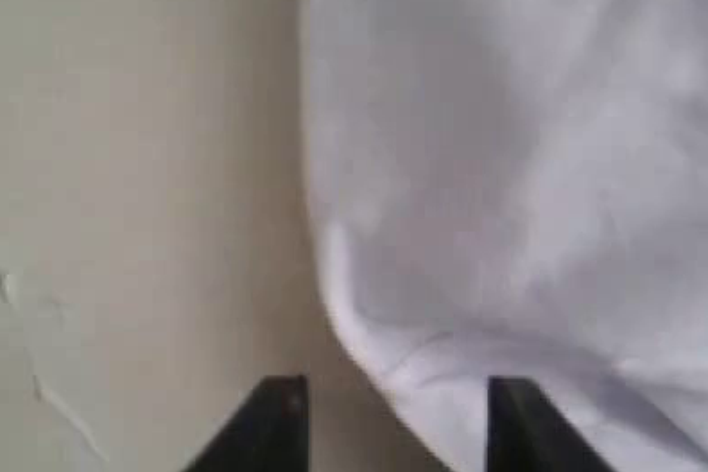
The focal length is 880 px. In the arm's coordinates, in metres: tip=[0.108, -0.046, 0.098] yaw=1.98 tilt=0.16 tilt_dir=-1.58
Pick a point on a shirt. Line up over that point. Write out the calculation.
Shirt: pixel (630, 139)
Going straight down, the gripper lands at: (462, 203)
Offset right in the image ≈ 0.041 m
Offset up in the image ≈ 0.018 m
Image right, in the arm's axes = (cos(yaw), sin(yaw)) = (cos(1.98), sin(1.98)) = (-0.398, 0.917)
Image up, in the arm's axes = (-sin(yaw), cos(yaw)) = (-0.917, -0.398)
Move = offset right * image right + offset up * image up = 0.041 * (-0.398, 0.917) + 0.018 * (-0.917, -0.398) = (-0.033, 0.030) m
Goal = tip + move = (0.108, -0.046) + (-0.033, 0.030) = (0.075, -0.016) m
Distance to move = sqrt((-0.033)^2 + 0.030^2) = 0.045 m
Already lined up (within 0.02 m)? 0.045 >= 0.02, so no
